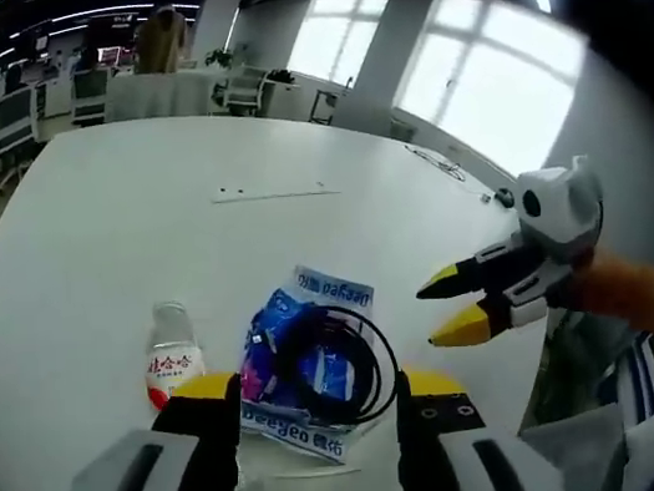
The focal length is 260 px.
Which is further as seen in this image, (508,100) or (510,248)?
(508,100)

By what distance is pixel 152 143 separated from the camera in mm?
526

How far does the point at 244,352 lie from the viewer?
0.23m

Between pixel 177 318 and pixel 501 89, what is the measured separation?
2.79 m

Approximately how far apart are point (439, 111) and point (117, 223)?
2.80m

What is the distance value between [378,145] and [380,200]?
0.71m

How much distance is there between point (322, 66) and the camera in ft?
10.69

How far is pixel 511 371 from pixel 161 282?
1.725 ft

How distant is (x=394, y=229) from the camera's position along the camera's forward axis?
0.53 metres

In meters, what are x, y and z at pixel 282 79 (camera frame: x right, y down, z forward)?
(-0.572, -2.217, 2.945)

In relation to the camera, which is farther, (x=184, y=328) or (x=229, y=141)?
(x=229, y=141)

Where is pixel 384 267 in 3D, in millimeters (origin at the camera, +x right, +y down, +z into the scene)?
(93, 35, 419)

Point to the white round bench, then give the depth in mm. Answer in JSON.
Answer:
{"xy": [199, 237], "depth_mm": 333}

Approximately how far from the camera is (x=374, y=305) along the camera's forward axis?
13.52 inches

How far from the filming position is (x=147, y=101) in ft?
2.32

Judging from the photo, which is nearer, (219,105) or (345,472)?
(345,472)

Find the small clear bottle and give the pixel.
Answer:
[173, 359]

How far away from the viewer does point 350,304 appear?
308 mm

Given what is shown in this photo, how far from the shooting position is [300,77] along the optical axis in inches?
136.97
